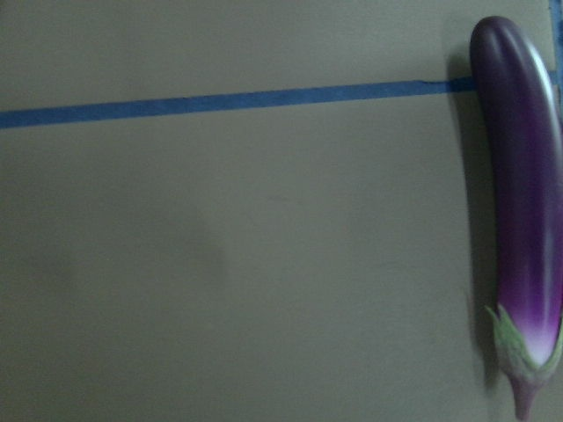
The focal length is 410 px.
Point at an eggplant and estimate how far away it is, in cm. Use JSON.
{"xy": [513, 83], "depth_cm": 25.9}
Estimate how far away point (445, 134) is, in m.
0.28
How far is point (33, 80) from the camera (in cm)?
24.1
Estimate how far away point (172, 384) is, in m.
0.26
